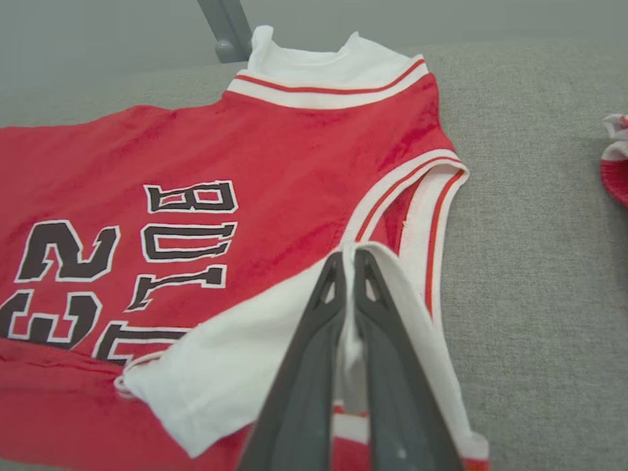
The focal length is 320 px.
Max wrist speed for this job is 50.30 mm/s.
(1) depth from camera for pixel (253, 227)
I need it in centimeters.
Solution: Close to 19.1 centimetres.
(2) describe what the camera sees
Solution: A dark two-fingered gripper is pinching white fabric over a red jersey with black lettering outlined in white, laid on a grey surface.
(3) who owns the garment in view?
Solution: Can't tell from the photo.
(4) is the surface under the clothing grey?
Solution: Yes, it's grey.
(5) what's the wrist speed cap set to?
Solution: 50.30 mm/s
(6) What's the camera depth reading for the sleeve at (233, 353)? I need it in centimeters.
Solution: 12.2 centimetres from the camera.
